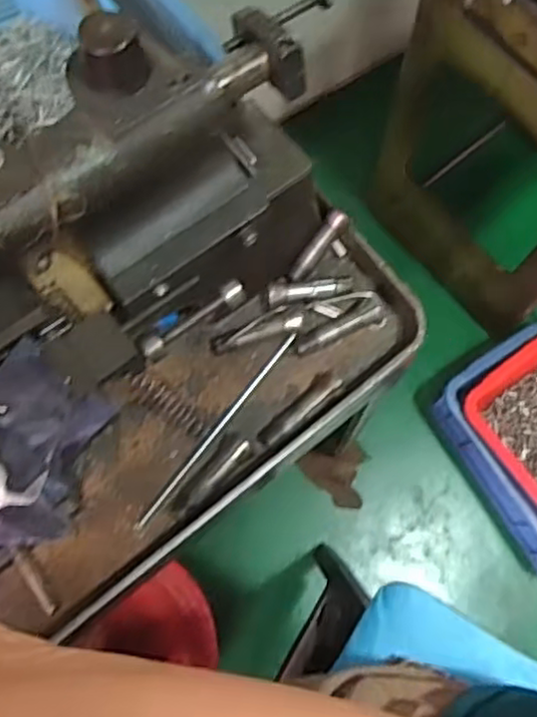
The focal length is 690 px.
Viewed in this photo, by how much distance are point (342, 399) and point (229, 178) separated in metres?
0.21

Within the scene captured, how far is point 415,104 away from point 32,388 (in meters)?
0.92

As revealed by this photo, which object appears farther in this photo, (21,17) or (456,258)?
(456,258)

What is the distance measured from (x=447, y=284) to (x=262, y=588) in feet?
1.94

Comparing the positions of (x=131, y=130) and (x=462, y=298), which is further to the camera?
(x=462, y=298)

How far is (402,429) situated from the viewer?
1253mm

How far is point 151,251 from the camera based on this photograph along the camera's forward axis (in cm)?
46.0

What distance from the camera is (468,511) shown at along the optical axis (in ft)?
4.07

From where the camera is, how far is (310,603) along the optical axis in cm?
115.8

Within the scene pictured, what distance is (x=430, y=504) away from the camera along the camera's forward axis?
4.073 ft

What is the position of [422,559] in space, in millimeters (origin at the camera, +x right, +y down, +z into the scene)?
(263, 333, 1219)

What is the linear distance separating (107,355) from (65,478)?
0.07m

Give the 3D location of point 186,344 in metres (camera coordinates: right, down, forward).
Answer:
(-0.069, -0.014, 0.602)

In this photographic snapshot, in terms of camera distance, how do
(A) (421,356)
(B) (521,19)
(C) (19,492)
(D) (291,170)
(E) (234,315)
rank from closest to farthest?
(C) (19,492) < (D) (291,170) < (E) (234,315) < (B) (521,19) < (A) (421,356)

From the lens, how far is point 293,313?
0.60 meters

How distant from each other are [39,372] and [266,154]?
0.762 feet

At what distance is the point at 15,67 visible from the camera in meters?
0.60

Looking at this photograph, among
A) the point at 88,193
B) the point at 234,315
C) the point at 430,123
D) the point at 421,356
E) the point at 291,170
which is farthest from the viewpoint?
the point at 421,356

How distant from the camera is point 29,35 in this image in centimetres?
61.7

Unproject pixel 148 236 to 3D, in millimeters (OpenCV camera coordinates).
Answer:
(-80, -82, 461)

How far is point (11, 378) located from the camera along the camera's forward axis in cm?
36.6

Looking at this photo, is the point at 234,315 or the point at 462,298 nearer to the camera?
the point at 234,315

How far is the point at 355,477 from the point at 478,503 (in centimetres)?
22.4
